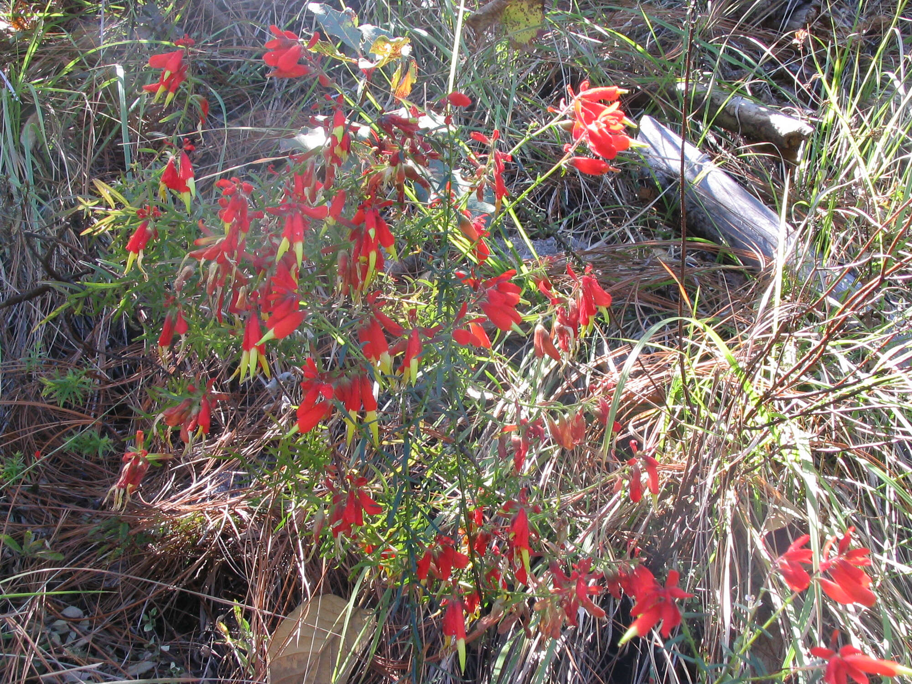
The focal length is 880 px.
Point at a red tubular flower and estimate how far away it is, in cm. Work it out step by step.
Position in the image: (846, 572)
Edges: (835, 536), (855, 602)
Size in the image = √((855 - 835)² + (602 - 536)²) = 69 px
True size ≈ 4.9 cm
Distance = focal length · true size / size in the image = 880 · 4.9 / 69 = 62.5 cm
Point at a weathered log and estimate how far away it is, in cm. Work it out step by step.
Position in the image: (723, 204)
Edges: (639, 135), (840, 297)
Size in the image = √((840 - 639)² + (297 - 135)²) = 258 px
True size ≈ 33.9 cm
Distance = focal length · true size / size in the image = 880 · 33.9 / 258 = 115.6 cm
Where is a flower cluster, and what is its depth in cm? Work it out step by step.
Position in the image: (571, 312)
Edges: (541, 357), (593, 275)
Size in the image = √((593 - 541)² + (357 - 275)²) = 97 px
True size ≈ 8.2 cm
Distance = focal length · true size / size in the image = 880 · 8.2 / 97 = 74.4 cm
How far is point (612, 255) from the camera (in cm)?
116.3
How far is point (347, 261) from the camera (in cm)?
66.9
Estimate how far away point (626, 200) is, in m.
1.240
